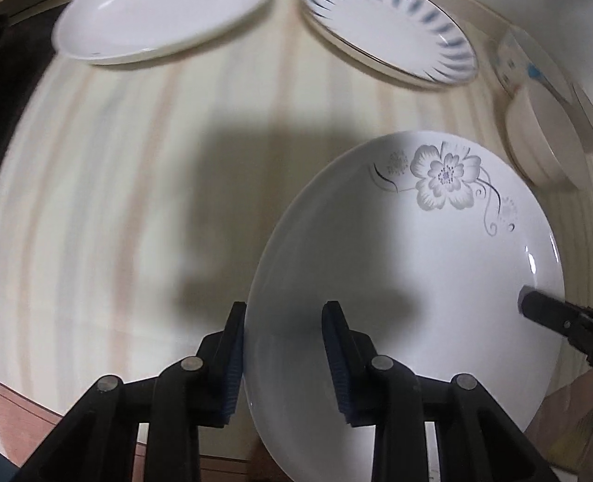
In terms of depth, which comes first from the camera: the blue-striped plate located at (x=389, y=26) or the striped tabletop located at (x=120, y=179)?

striped tabletop

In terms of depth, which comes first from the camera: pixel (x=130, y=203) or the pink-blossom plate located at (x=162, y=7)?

pixel (x=130, y=203)

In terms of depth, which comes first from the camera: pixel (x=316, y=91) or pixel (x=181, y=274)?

pixel (x=181, y=274)

